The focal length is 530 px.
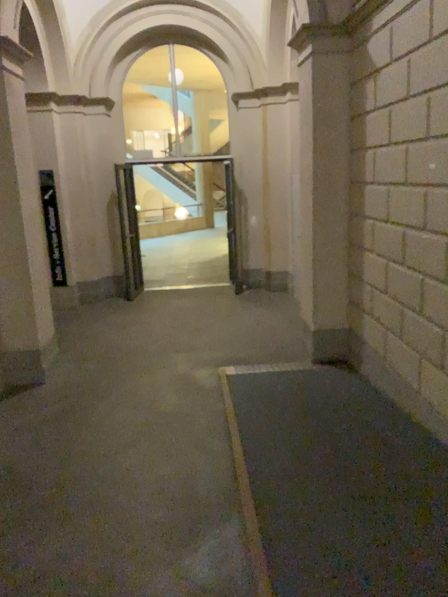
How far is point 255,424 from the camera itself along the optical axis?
3766 millimetres

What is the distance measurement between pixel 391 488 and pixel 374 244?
2.15m

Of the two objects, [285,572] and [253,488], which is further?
[253,488]

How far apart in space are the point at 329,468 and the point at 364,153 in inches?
106

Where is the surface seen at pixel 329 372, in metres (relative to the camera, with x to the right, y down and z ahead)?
(0.99, 0.69, 4.99)

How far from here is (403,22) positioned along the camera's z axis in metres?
3.49

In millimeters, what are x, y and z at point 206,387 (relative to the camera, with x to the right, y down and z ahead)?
(-163, 822, 4916)

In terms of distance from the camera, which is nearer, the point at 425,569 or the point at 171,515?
the point at 425,569

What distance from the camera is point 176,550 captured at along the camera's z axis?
2.77 meters

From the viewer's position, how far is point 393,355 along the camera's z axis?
4008mm

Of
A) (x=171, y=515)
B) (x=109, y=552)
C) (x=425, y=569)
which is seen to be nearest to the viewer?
(x=425, y=569)

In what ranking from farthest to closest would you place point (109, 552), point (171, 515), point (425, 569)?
point (171, 515), point (109, 552), point (425, 569)

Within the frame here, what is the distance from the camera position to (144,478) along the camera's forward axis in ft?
11.2

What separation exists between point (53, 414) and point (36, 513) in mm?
1349

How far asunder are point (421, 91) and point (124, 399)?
3316 mm

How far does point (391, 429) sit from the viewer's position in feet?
11.7

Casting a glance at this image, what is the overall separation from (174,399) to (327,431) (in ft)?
5.10

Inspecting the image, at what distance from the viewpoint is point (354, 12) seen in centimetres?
434

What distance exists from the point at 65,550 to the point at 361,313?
3.28 m

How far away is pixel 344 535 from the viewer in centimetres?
241

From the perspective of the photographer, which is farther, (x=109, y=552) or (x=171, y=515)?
(x=171, y=515)

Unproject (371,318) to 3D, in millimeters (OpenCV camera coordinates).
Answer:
(1274, 172, 4596)

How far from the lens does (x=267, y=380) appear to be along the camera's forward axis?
15.8 ft
